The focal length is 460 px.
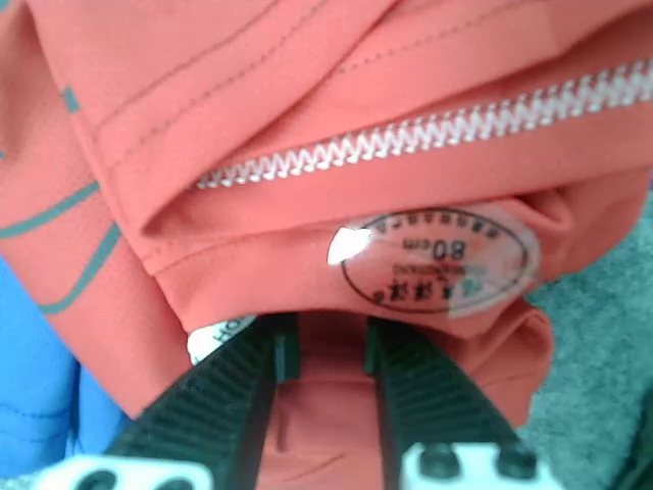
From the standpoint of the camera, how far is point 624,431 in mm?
159

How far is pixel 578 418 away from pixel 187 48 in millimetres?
163

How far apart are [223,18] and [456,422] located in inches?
3.17

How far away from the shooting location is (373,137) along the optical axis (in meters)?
0.080

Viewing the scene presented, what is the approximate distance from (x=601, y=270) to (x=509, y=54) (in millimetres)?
91

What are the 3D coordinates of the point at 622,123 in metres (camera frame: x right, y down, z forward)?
(0.049, -0.019, 0.075)

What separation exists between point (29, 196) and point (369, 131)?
2.87 inches

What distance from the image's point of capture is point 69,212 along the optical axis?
0.327ft

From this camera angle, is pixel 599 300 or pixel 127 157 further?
pixel 599 300

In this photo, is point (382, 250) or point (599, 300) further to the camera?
point (599, 300)

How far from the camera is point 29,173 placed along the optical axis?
97 millimetres

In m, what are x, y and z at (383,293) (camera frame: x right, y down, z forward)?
(0.013, 0.010, 0.091)

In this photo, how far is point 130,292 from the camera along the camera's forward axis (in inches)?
4.10

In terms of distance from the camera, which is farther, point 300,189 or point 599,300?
point 599,300

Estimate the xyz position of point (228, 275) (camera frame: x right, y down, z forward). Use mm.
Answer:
(-19, 7, 96)

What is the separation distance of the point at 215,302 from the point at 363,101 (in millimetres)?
51

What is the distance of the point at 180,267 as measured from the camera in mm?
97

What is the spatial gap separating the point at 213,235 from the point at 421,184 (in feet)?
0.135

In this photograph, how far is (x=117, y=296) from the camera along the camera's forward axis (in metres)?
0.104

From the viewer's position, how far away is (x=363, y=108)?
7.8 centimetres

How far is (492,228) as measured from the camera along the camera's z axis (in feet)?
0.278
